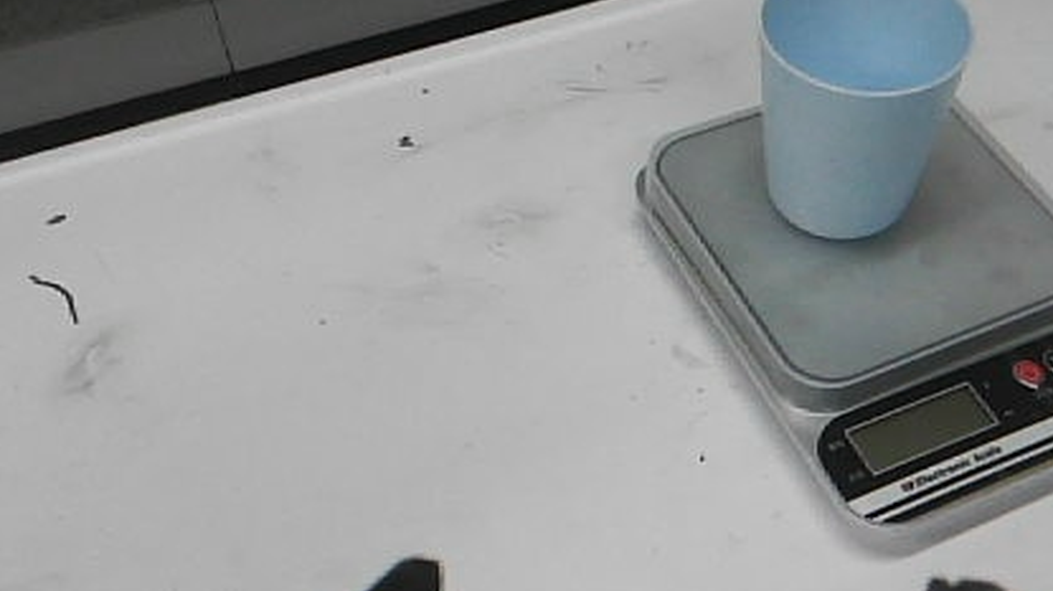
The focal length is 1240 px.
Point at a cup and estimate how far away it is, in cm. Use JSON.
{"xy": [863, 39], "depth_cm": 47.4}
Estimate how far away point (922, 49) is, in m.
0.461
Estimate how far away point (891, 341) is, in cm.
45.6
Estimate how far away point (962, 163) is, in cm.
51.6
